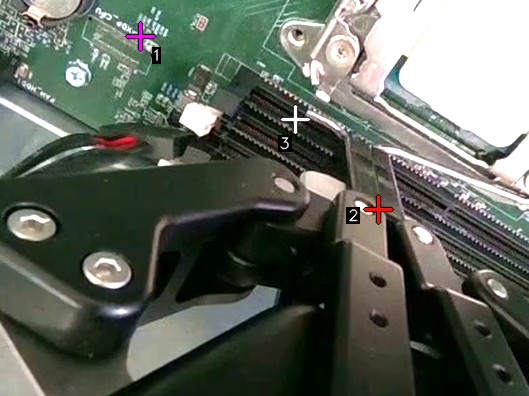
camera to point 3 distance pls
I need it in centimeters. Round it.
The z-distance from the camera to point 3 is 16 centimetres.
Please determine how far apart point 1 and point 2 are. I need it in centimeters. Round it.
Going straight from point 1 to point 2 covers 9 centimetres.
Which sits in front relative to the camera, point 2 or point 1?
Depth-wise, of point 2 and point 1, the nearer is point 2.
